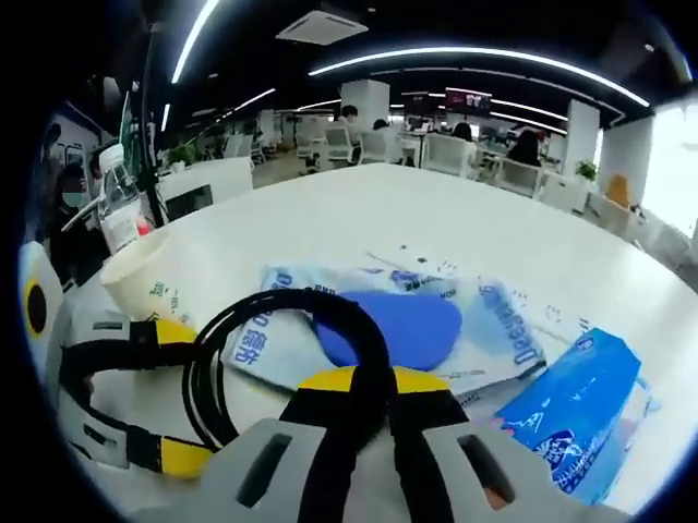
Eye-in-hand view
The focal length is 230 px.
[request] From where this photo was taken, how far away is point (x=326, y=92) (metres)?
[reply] 4.100 m
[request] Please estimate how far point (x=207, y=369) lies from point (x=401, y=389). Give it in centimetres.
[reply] 13.0 cm
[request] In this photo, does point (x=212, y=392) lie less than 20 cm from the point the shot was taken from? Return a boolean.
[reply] true
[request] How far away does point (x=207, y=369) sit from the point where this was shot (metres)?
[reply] 0.117 m
